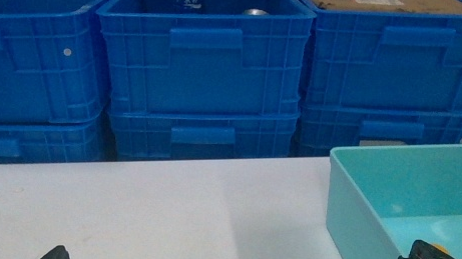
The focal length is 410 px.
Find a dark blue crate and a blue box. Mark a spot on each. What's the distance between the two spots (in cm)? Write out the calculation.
Dark blue crate: pixel (377, 60), depth ≈ 64.5 cm
Blue box: pixel (218, 62), depth ≈ 60.8 cm
Difference across the image ≈ 25.4 cm
Depth difference = 64.5 − 60.8 = 3.7 cm
Straight-line distance = √(difference across the image² + depth difference²) = √(25.4² + 3.7²) = 25.7 cm
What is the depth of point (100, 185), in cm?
57.1
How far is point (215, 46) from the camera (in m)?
0.58
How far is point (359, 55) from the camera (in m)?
0.64
